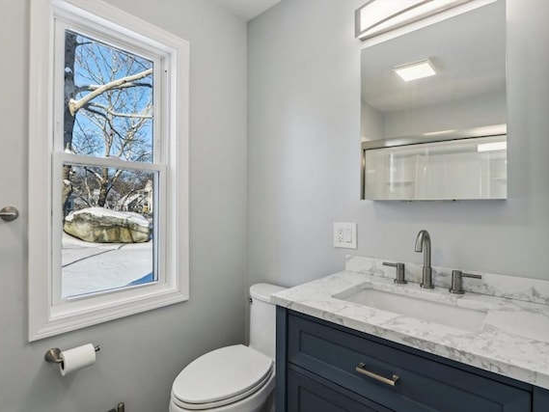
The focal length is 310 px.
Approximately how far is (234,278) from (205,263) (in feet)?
0.91

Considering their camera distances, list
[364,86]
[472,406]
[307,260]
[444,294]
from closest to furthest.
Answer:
[472,406], [444,294], [364,86], [307,260]

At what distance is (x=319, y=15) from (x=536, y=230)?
1.47 meters

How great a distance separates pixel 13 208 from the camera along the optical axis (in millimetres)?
1177

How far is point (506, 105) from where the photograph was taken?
1110 mm

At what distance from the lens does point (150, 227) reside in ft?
5.60

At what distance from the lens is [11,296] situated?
3.92 feet

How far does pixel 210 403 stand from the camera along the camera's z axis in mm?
1214

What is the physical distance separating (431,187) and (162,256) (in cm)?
141

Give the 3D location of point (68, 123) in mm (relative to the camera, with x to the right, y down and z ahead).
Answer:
(-942, -380, 1421)

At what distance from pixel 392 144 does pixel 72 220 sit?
151 centimetres

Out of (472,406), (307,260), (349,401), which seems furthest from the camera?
(307,260)

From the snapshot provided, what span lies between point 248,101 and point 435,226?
144cm

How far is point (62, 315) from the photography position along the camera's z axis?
1.31m

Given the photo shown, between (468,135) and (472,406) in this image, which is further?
(468,135)

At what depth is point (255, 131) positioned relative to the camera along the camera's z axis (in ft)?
6.79

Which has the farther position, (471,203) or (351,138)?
(351,138)

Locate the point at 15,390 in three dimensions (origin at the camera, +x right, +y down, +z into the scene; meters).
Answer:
(-0.99, 0.71, 1.20)

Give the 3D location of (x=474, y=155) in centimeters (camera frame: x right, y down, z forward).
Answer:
(78, -20, 118)

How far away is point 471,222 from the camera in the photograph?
1.21 meters

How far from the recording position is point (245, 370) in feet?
4.68

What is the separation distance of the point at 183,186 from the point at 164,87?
0.58 meters

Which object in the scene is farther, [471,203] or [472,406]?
[471,203]
